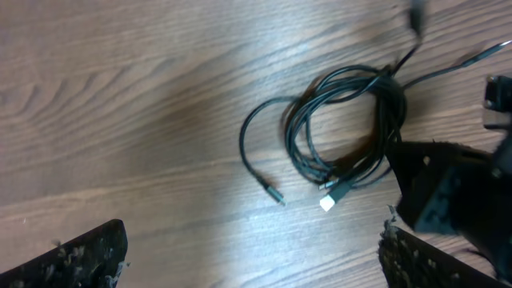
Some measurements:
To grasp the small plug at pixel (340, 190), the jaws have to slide right.
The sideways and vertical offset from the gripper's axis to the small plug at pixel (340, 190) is 0.102 metres to the right and 0.118 metres down.
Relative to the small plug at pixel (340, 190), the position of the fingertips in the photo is lower.
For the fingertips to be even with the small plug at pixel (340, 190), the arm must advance 0.189 metres.
